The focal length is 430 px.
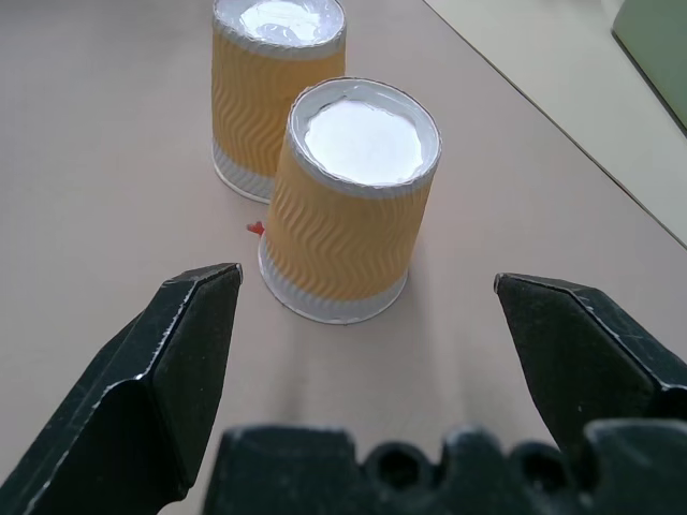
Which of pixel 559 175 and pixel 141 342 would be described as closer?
pixel 141 342

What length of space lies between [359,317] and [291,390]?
0.147 feet

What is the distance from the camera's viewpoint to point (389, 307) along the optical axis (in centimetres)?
20.7

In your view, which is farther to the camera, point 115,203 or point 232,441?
point 115,203

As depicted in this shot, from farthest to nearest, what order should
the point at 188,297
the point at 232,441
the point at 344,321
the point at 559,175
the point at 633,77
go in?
the point at 633,77, the point at 559,175, the point at 344,321, the point at 188,297, the point at 232,441

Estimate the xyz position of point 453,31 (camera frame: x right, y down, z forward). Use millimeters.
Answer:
(102, -199, 369)

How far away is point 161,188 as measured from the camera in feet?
0.750

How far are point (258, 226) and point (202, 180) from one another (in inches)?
1.76

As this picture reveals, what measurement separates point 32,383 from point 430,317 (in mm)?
173

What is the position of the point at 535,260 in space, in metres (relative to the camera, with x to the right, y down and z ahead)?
(0.112, 0.002, 0.239)

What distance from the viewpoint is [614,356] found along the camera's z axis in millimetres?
65

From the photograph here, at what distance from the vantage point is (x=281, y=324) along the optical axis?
0.642 feet

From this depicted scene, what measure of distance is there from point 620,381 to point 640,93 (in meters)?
0.399

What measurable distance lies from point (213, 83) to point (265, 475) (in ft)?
0.626

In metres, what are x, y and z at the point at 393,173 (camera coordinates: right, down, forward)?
(0.019, -0.029, 0.149)

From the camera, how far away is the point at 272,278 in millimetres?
197

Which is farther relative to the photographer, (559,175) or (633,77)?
(633,77)

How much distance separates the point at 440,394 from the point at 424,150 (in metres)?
0.106

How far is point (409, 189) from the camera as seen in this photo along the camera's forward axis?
144 mm

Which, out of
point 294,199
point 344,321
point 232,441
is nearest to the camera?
point 232,441

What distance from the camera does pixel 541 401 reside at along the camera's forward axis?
8.5 cm

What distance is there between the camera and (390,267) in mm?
177

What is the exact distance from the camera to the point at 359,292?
7.13 inches
